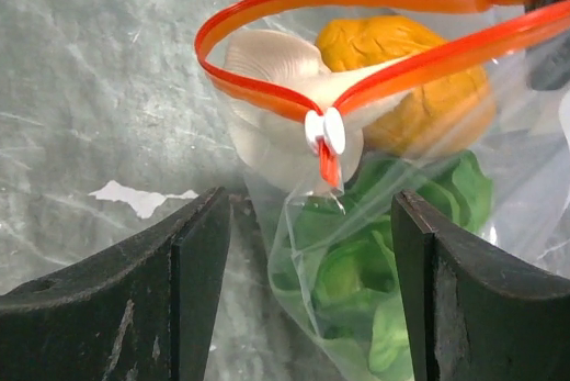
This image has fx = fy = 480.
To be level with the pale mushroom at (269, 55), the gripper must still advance 7.3 cm.
